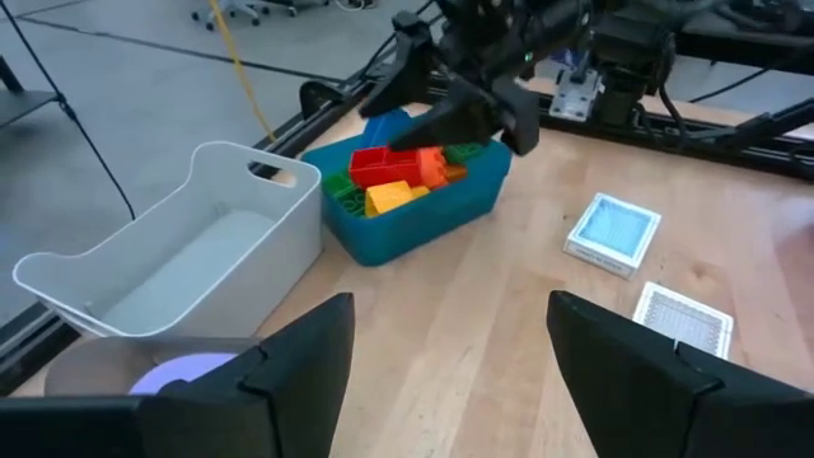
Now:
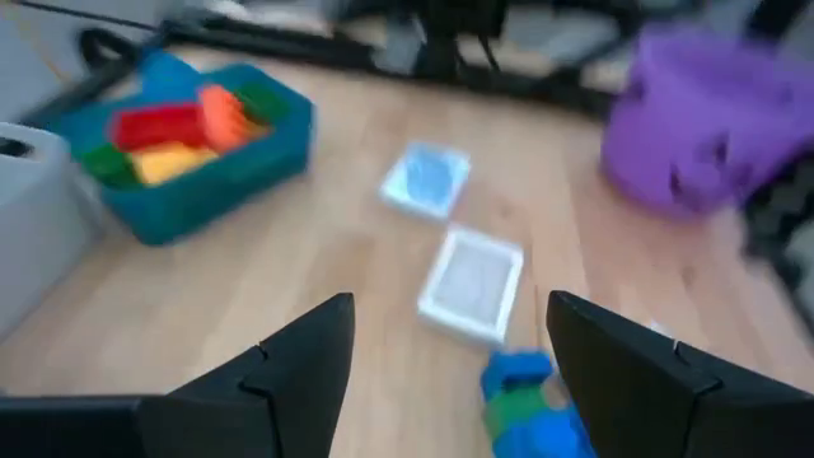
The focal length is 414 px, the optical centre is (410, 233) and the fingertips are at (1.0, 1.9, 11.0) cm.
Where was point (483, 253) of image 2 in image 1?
[683, 309]
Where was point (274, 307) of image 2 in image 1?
[471, 333]
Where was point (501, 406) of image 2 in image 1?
out of view
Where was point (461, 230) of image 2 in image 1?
[654, 283]
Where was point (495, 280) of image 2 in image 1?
[701, 340]
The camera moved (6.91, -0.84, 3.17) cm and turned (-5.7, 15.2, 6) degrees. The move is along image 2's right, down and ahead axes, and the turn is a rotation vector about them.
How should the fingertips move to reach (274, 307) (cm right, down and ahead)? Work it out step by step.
Match in image 1: (471, 333)
Lens distortion: small
Corrected for the turn = (471, 333) rotated by (5.7, -15.2, -6) degrees = (368, 289)
Parallax in x = 368 − 274 = 94 px
Pixels from centre = 368 − 410 = -42 px
Depth = (focal length × move right − pixels from centre × move ahead) ÷ parallax = (414 × 6.91 − (-42) × 3.17) ÷ 94 = (2860.74 − (-133.14)) ÷ 94 = 2993.88 ÷ 94 = 31.8 cm
Right of the camera = (x − centre x) × depth ÷ focal length = (274 − 410) × 31.8 ÷ 414 = -10.4 cm
Down from the camera = (y − centre y) × depth ÷ focal length = (307 − 233) × 31.8 ÷ 414 = 5.7 cm
Offset = (right, down, depth) − fingertips = (-10.4, 5.7, 31.8) − (1.0, 1.9, 11.0) = (-11.4, 3.8, 20.8) cm
Would the fingertips close on that exact spot? no
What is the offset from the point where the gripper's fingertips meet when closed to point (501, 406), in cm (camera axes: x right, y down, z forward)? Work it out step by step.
Match in image 1: out of view, so can't triangulate
Depth by eye ≈ 24.5 cm
Right of the camera = (x − centre x) × depth ÷ focal length = (501 − 410) × 24.5 ÷ 414 = 5.4 cm
Down from the camera = (y − centre y) × depth ÷ focal length = (406 − 233) × 24.5 ÷ 414 = 10.2 cm
Offset = (right, down, depth) − fingertips = (5.4, 10.2, 24.5) − (1.0, 1.9, 11.0) = (4.4, 8.3, 13.5) cm
Would the fingertips close on that exact spot? no
